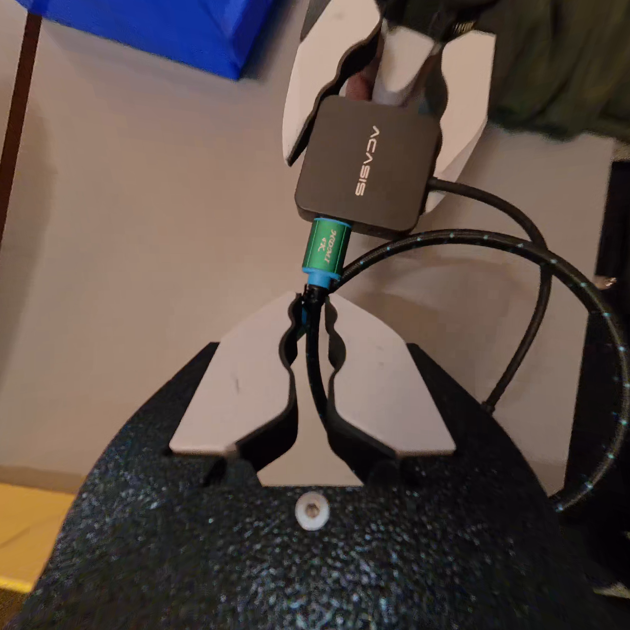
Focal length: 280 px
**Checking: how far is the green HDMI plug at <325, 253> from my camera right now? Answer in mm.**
Estimated at 136 mm.

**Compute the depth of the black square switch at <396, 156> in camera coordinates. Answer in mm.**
It's about 135 mm away.

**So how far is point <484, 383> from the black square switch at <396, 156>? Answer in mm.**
I get 201 mm.

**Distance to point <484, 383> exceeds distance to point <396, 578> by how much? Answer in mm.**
About 198 mm.

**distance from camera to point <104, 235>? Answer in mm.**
Roughly 292 mm.

